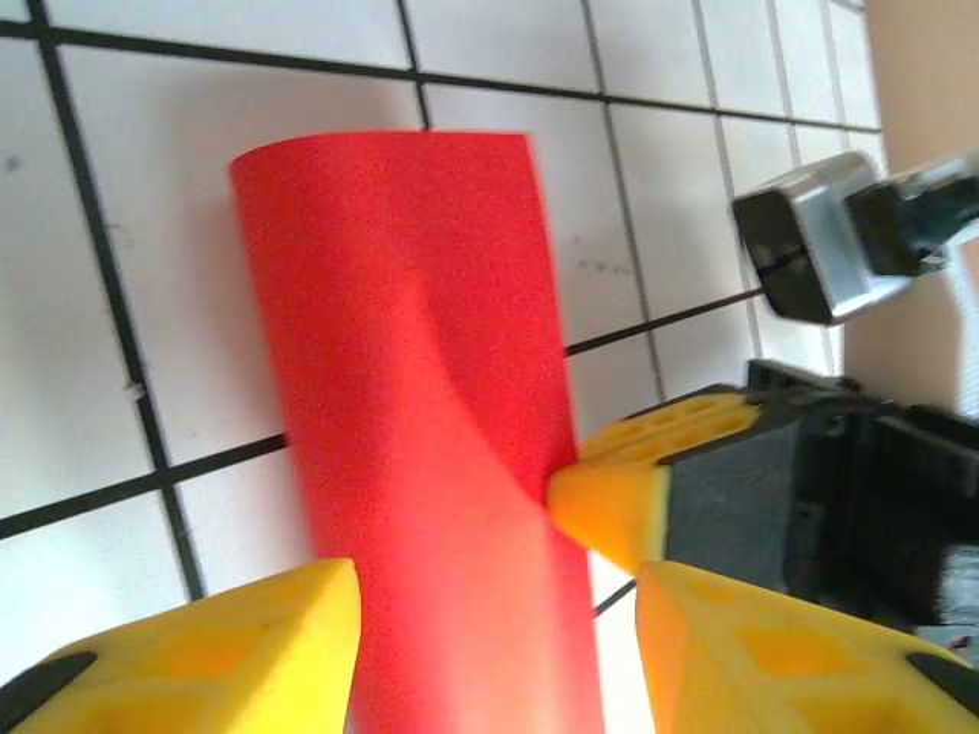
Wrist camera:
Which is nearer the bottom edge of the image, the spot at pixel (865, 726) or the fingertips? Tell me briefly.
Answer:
The spot at pixel (865, 726) is nearer the bottom of the image than the fingertips.
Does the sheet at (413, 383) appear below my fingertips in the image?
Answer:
No.
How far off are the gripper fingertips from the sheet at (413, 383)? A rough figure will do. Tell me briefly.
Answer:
It measures 3 inches.
